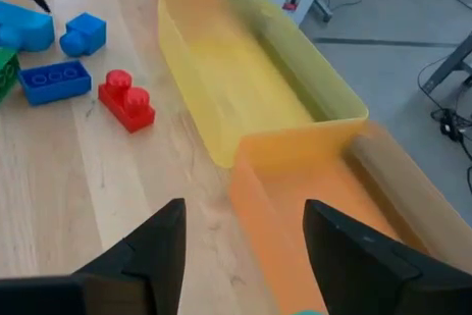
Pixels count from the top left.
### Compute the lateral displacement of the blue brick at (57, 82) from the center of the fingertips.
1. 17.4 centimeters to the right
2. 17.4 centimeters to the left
2

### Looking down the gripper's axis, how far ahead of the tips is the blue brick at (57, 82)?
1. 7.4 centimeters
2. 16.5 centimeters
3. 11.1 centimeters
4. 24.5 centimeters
4

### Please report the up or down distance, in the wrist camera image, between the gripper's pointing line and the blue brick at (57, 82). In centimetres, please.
0.9 centimeters up

